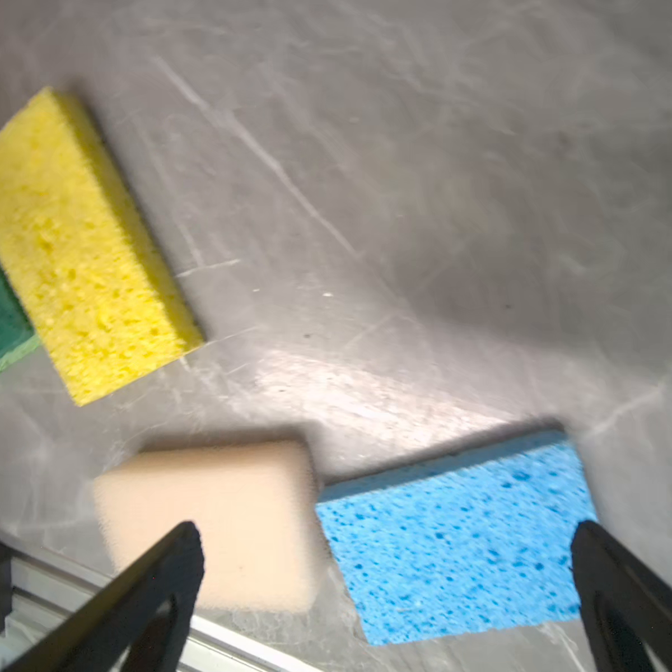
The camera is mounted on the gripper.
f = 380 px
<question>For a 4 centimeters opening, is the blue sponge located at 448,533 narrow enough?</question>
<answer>Nope.</answer>
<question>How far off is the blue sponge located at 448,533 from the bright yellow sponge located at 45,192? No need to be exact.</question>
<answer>The real-world distance between the bright yellow sponge located at 45,192 and the blue sponge located at 448,533 is approximately 24 centimeters.</answer>
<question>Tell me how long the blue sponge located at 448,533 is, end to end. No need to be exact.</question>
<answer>The object referred to as the blue sponge located at 448,533 is roughly 12 centimeters long.</answer>
